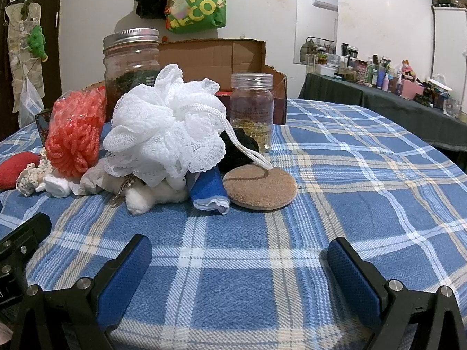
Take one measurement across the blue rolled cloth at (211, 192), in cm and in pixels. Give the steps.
Physical span ~ 2.3 cm
Edges: (190, 200), (224, 188)
Span in the image = sqrt((224 - 190)**2 + (200 - 188)**2) = 36 px
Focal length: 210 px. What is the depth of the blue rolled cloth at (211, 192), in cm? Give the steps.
Depth = focal length * physical span / span in the image = 210 * 2.3 / 36 = 13.4 cm
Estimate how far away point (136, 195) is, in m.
0.133
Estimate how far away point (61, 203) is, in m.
0.132
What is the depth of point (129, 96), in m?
0.121
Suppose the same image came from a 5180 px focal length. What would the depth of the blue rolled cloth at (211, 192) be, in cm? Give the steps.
Depth = focal length * physical span / span in the image = 5180 * 2.3 / 36 = 330.9 cm
